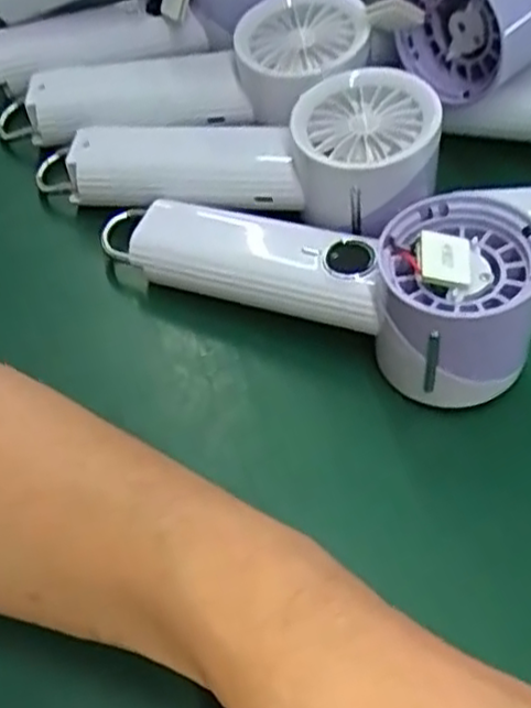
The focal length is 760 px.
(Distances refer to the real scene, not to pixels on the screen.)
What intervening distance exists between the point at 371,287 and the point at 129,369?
0.388 ft

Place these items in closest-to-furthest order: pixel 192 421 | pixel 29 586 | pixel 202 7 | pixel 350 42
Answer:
pixel 29 586
pixel 192 421
pixel 350 42
pixel 202 7

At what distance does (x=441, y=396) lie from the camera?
318mm

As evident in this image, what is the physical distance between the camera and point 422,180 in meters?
0.340

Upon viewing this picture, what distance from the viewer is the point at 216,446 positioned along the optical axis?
31.6cm

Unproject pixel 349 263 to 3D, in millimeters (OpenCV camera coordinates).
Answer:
(34, -37, 323)

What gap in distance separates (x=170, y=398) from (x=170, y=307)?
5.1 centimetres

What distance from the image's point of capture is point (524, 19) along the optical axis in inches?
14.32

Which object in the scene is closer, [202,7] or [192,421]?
[192,421]

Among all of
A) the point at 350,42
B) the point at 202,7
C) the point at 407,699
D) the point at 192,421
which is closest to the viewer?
the point at 407,699

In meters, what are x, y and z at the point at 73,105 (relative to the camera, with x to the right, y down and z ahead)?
(-0.098, -0.125, 0.398)

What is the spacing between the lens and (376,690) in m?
0.176

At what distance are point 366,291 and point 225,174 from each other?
0.310 feet

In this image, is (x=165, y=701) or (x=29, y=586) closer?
(x=29, y=586)

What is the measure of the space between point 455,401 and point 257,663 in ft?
0.546

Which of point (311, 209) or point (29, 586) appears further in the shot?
point (311, 209)

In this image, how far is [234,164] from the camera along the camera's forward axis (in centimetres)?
36.4

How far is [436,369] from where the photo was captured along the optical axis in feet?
0.991

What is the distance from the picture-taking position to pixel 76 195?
1.254 feet

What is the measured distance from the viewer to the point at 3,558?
22.0cm

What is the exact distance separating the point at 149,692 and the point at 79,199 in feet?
0.782

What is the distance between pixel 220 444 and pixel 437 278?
0.354 ft

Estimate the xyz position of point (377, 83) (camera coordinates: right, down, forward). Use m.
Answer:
(0.048, -0.117, 0.351)
